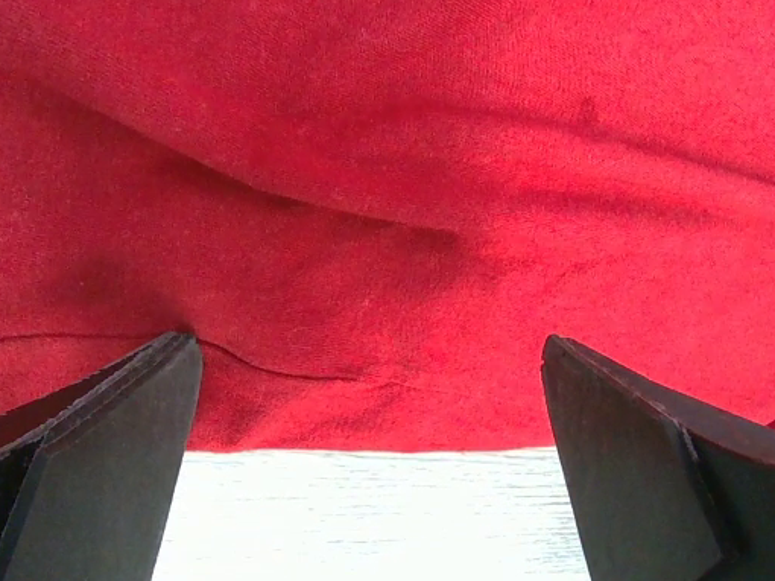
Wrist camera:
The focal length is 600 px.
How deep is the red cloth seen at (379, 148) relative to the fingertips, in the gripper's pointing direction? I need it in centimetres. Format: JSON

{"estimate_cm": 3.6}

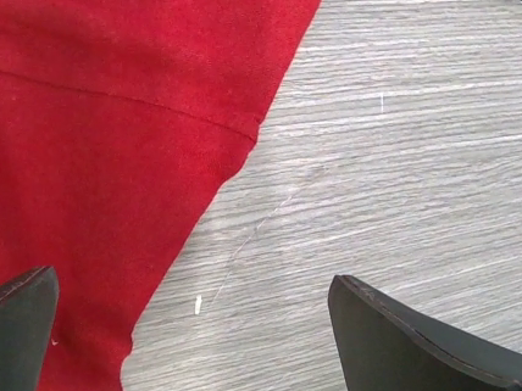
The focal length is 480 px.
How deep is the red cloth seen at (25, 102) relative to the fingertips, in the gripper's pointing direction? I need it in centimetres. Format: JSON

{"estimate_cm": 6.4}

